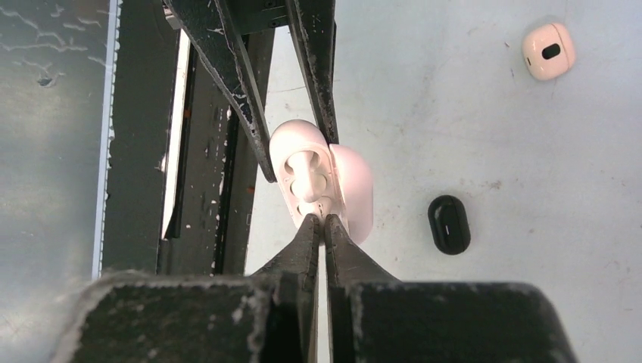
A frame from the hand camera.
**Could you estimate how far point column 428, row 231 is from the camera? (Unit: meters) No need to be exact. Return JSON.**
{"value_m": 0.37}

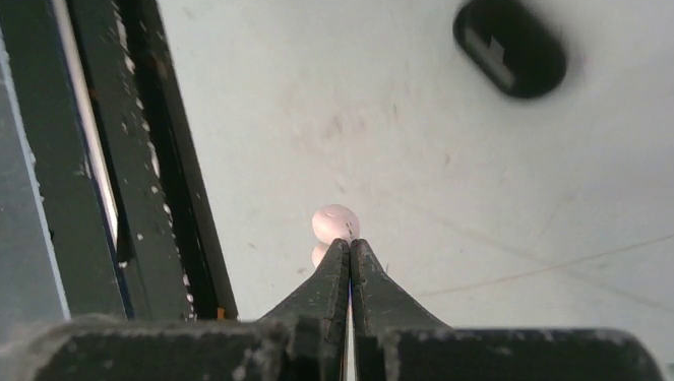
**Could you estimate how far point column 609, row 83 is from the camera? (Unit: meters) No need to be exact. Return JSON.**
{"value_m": 0.22}

